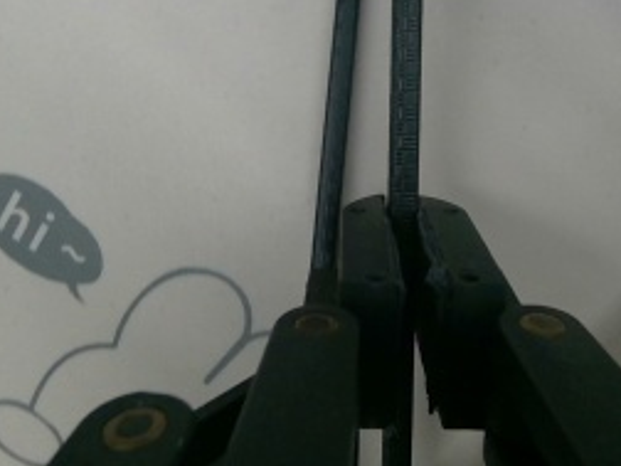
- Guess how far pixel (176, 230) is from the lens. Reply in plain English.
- 12.3 cm from the camera.
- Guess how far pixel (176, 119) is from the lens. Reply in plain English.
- 11.8 cm from the camera.
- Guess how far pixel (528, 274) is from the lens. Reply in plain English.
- 11.5 cm from the camera.
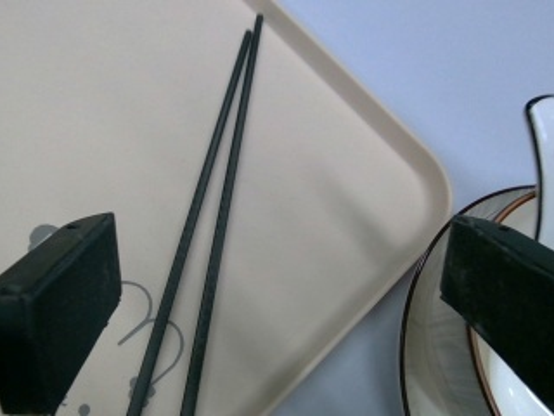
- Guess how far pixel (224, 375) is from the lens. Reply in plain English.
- 16.5 cm from the camera.
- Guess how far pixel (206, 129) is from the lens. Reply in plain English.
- 20.1 cm from the camera.
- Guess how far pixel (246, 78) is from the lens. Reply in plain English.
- 21.4 cm from the camera.
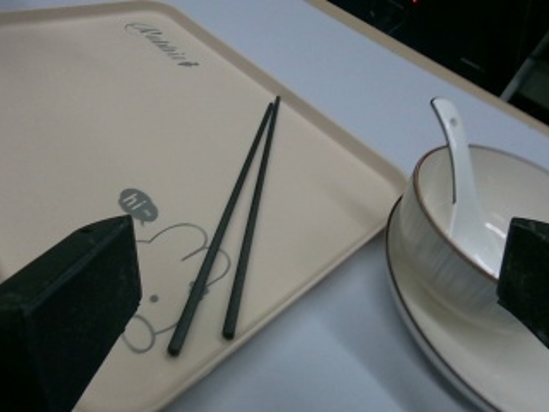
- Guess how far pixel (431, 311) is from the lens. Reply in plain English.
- 21.3 cm from the camera.
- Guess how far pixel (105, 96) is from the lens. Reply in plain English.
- 30.9 cm from the camera.
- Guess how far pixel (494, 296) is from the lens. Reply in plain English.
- 16.4 cm from the camera.
